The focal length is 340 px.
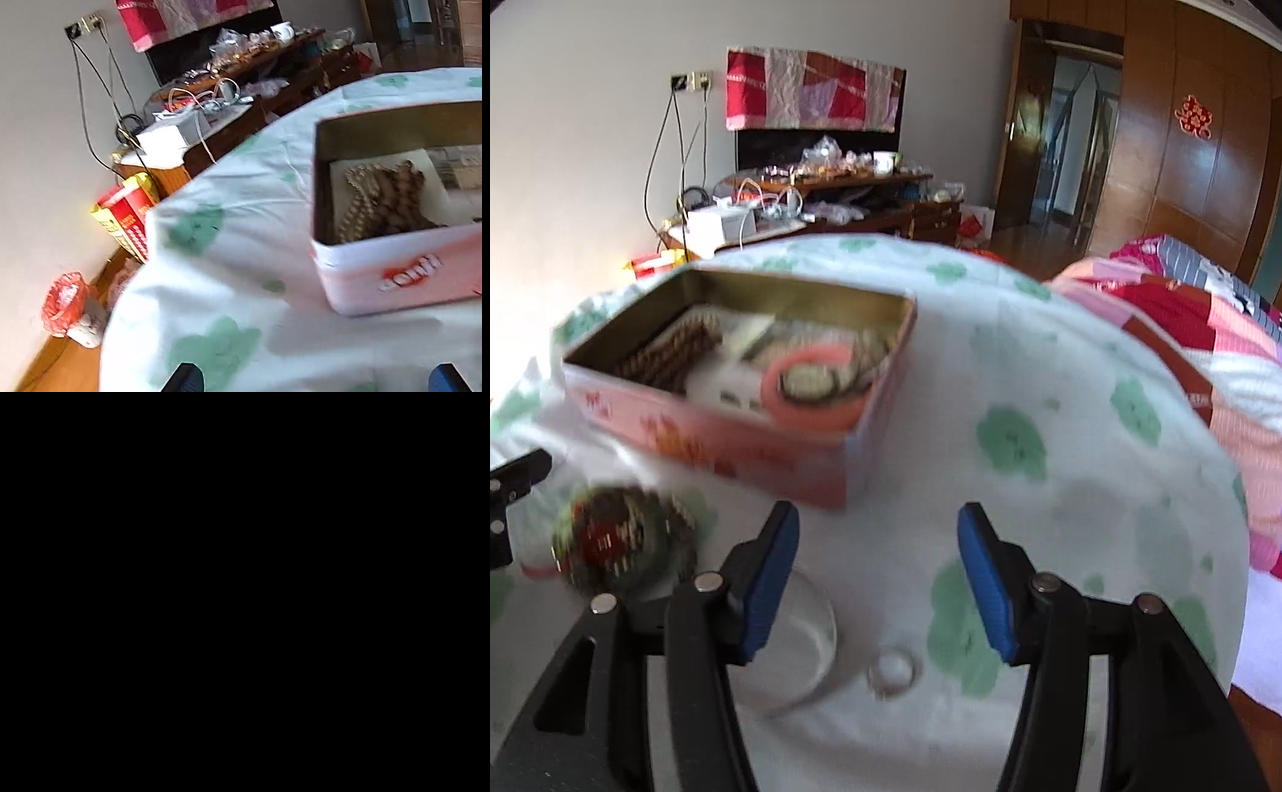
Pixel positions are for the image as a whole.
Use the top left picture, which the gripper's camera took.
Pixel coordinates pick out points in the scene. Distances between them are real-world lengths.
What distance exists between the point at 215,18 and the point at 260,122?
61.5 cm

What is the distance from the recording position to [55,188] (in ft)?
4.01

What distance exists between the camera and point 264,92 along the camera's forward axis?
139.3 centimetres

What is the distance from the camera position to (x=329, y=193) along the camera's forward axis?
0.732 feet

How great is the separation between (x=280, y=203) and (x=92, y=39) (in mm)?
1388

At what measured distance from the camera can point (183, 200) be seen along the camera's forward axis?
305 mm

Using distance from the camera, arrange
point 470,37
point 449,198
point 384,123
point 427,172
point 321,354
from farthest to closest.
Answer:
1. point 470,37
2. point 384,123
3. point 427,172
4. point 449,198
5. point 321,354

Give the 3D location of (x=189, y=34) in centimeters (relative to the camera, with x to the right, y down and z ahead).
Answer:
(-26.8, -75.0, 141.8)

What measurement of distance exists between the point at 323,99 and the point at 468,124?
0.658 ft

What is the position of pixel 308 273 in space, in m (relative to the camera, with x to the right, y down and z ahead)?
(0.039, 0.044, 0.186)

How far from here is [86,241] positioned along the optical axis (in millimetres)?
1340

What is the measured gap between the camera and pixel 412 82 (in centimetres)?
37.8

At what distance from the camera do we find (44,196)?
1.19 m

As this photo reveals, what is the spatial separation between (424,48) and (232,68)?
3090 millimetres

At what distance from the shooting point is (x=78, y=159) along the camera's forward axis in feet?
4.21

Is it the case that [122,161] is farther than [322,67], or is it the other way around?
[322,67]

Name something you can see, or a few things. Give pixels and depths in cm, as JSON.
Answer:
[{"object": "open pink rectangular tin", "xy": [475, 262], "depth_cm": 11.9}]

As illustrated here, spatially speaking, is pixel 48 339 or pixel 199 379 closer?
pixel 199 379
